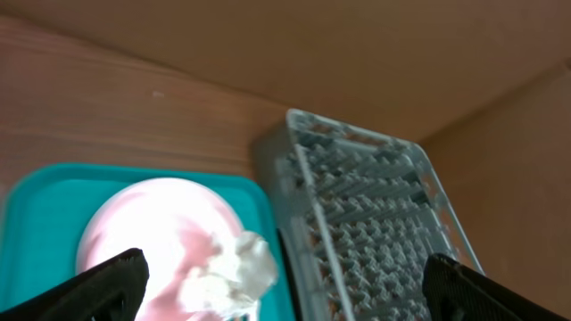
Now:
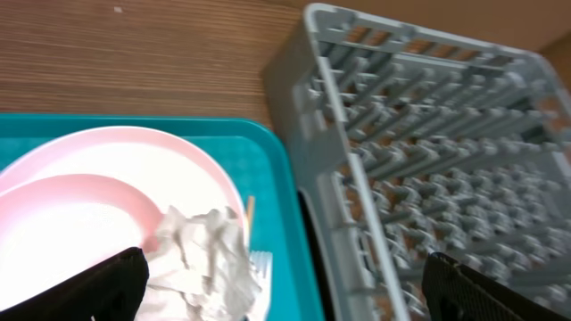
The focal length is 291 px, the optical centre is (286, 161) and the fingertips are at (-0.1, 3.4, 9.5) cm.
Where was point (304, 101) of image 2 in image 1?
[283, 169]
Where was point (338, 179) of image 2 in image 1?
[304, 221]
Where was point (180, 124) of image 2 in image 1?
[205, 178]
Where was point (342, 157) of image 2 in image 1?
[308, 207]
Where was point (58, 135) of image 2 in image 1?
[135, 181]
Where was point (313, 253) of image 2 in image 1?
[287, 270]
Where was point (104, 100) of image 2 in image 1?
[151, 158]
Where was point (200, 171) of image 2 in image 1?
[219, 211]
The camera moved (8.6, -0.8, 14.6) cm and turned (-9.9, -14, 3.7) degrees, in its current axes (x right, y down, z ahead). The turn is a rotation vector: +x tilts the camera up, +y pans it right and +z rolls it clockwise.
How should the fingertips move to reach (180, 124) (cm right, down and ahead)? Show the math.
Match in image 1: (205, 178)
Lens distortion: small
Without the rotation = (205, 178) rotated by (9.9, 14, -3.7) degrees = (278, 130)
Shift in x = 278 - 180 = 98 px
Pixels from centre = 278 - 286 = -8 px
Depth = (focal length * move right - pixels from centre * move ahead) / shift = (291 * 8.6 - (-8) * 14.6) / 98 = (2502.6 - (-116.8)) / 98 = 2619.4 / 98 = 26.7 cm
Right of the camera = (x - centre x) * depth / focal length = (180 - 286) * 26.7 / 291 = -9.7 cm
Down from the camera = (y - centre y) * depth / focal length = (124 - 161) * 26.7 / 291 = -3.4 cm
From the fingertips = (right, down, depth) - fingertips = (-9.7, -3.4, 26.7) - (-0.1, 3.4, 9.5) = (-9.6, -6.8, 17.2) cm
If I closed now, would that point be between the fingertips? no
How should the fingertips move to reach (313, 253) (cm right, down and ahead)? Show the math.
Match in image 1: (287, 270)
Lens distortion: small
Without the rotation = (287, 270) rotated by (9.9, 14, -3.7) degrees = (363, 215)
Shift in x = 363 - 313 = 50 px
Pixels from centre = 363 - 286 = 77 px
Depth = (focal length * move right - pixels from centre * move ahead) / shift = (291 * 8.6 - 77 * 14.6) / 50 = (2502.6 - 1124.2) / 50 = 1378.4 / 50 = 27.6 cm
Right of the camera = (x - centre x) * depth / focal length = (313 - 286) * 27.6 / 291 = 2.6 cm
Down from the camera = (y - centre y) * depth / focal length = (253 - 161) * 27.6 / 291 = 8.7 cm
From the fingertips = (right, down, depth) - fingertips = (2.6, 8.7, 27.6) - (-0.1, 3.4, 9.5) = (2.7, 5.3, 18.1) cm
If I closed now, would that point be between the fingertips? no
